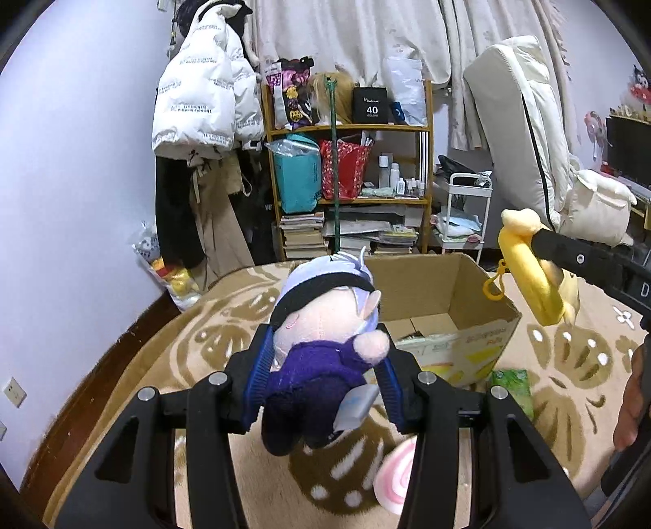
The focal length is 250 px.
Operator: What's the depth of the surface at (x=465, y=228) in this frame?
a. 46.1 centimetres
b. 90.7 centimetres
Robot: b.
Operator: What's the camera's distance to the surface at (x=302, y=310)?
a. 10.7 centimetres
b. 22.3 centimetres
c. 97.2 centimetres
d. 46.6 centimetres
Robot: a.
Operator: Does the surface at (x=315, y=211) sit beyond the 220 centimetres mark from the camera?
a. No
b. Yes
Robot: a.
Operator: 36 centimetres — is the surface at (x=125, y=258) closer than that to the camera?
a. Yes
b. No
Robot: b.
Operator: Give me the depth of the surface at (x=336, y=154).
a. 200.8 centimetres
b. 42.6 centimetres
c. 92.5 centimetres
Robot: c.
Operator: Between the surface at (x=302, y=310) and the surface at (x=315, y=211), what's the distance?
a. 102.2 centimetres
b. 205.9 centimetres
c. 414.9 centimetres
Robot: a.
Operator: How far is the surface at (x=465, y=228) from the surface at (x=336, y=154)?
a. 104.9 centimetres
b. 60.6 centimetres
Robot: b.
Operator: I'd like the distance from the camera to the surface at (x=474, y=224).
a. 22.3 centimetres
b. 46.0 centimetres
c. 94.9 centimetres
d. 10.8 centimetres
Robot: c.
